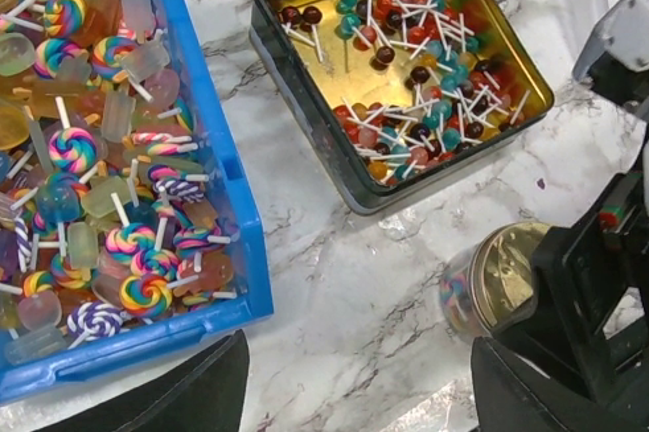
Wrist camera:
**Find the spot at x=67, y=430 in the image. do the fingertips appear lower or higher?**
The fingertips are higher in the image.

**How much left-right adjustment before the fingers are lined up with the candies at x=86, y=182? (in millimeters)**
I'd say 159 mm left.

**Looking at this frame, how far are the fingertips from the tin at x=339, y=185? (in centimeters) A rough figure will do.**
approx 24 cm

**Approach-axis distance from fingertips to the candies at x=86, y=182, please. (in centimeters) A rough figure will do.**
The candies at x=86, y=182 is 15 cm ahead.

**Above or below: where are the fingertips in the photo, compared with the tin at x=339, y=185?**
In the photo, the fingertips are below the tin at x=339, y=185.

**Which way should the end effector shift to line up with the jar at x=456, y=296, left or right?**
For the jar at x=456, y=296, it's right.

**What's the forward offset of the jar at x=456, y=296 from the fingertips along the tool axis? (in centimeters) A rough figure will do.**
About 14 cm along the axis.

